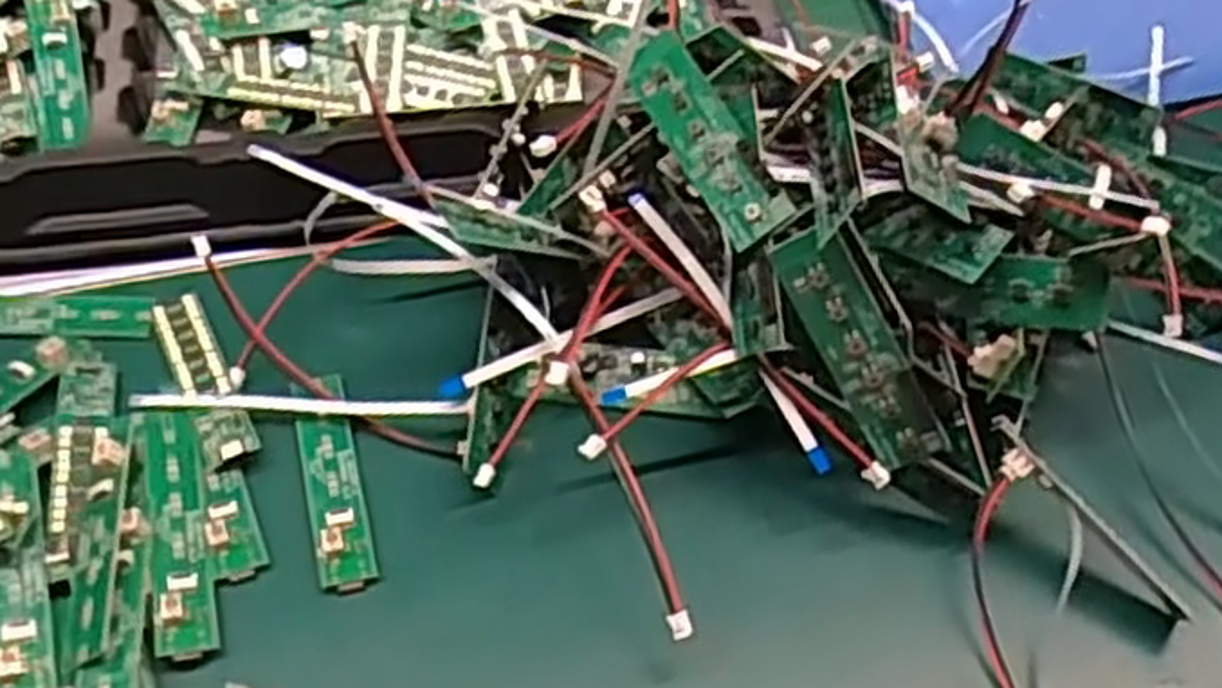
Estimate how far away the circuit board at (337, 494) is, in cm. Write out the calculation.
Endpoints: (319, 416), (349, 592)
Physical span ≈ 5.9 cm
Apparent span = √((349 − 319)² + (592 − 416)²) = 179 px
Focal length ≈ 1250 px
Distance = focal length × physical span / apparent span = 1250 × 5.9 / 179 = 41.2 cm
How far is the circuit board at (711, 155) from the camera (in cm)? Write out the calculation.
Endpoints: (643, 44), (769, 233)
Physical span ≈ 7.4 cm
Apparent span = √((769 − 643)² + (233 − 44)²) = 227 px
Distance = focal length × physical span / apparent span = 1250 × 7.4 / 227 = 40.7 cm
